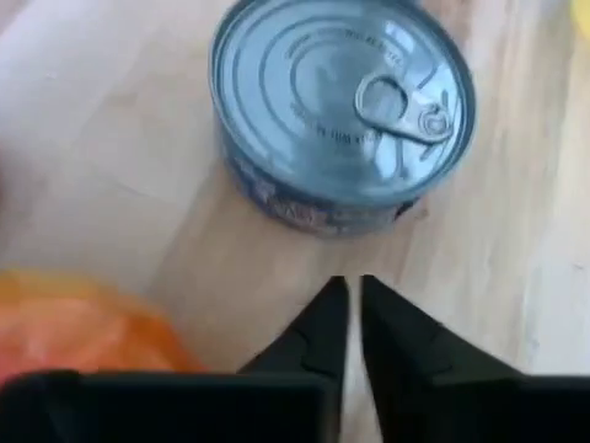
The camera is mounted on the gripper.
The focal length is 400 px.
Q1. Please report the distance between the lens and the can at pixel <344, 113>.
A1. about 4.2 inches

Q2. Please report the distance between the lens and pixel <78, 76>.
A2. about 5.7 inches

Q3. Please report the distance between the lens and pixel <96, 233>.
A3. about 5.1 inches

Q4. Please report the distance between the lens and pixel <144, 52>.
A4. about 6.0 inches

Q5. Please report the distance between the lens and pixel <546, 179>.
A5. about 6.3 inches

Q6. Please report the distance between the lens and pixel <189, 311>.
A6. about 4.9 inches

